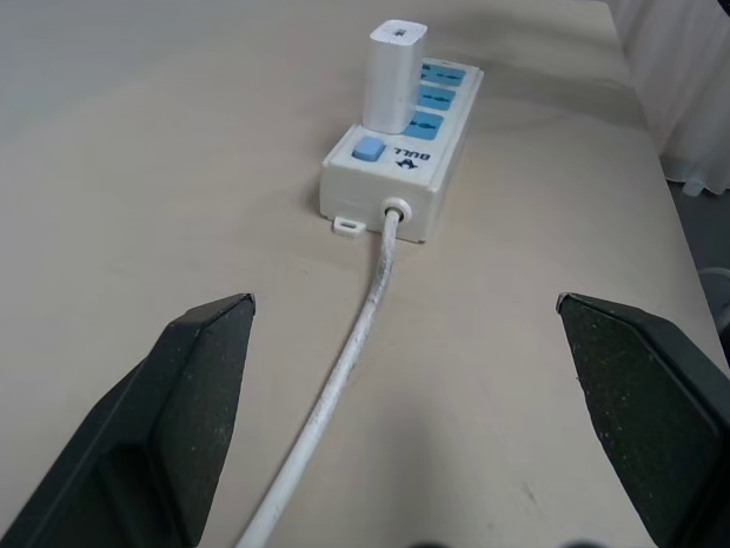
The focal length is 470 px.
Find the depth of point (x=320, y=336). ~0.185 m
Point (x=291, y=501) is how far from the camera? ~0.140 m
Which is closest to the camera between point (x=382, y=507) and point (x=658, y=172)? Point (x=382, y=507)
